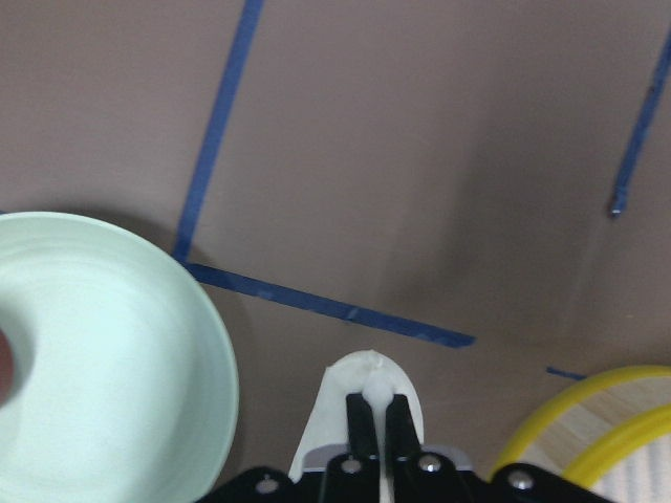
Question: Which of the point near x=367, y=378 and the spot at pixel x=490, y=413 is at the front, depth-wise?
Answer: The point near x=367, y=378

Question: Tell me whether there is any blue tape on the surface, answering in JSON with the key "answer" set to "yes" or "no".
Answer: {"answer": "yes"}

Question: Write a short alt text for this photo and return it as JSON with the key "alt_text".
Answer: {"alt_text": "A robot gripper over a brownish tabletop marked with blue tape, with a pale green dish on the left and a yellow-rimmed object on the right"}

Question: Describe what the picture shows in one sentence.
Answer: A dark gripper with a white rounded item at its fingers is seen over a brownish surface with strips of blue tape, a pale green dish holding a partly visible reddish object, and a yellow-edged object in the lower right corner.

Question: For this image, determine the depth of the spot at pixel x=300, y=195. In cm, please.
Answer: 29.9 cm

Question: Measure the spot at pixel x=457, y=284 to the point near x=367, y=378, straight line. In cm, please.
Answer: 16.7 cm

